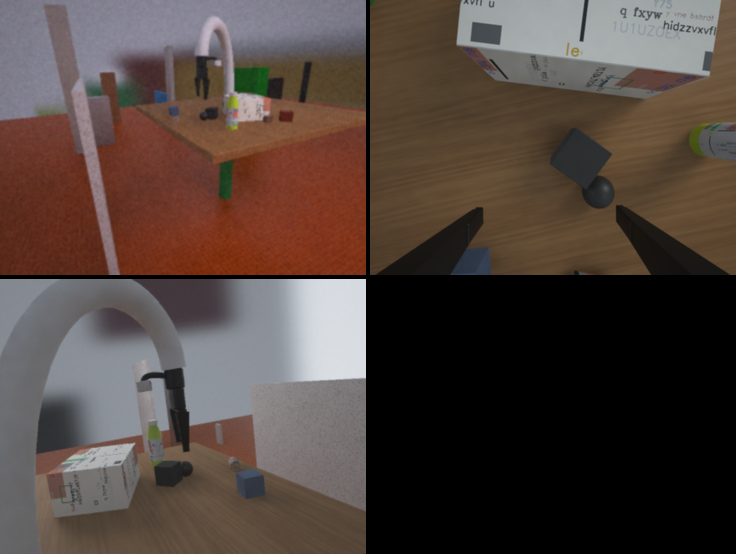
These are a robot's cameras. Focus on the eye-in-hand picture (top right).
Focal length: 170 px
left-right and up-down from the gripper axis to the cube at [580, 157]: 0.03m to the right, then 0.04m up.
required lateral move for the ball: Right.
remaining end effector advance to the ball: 0.05m.
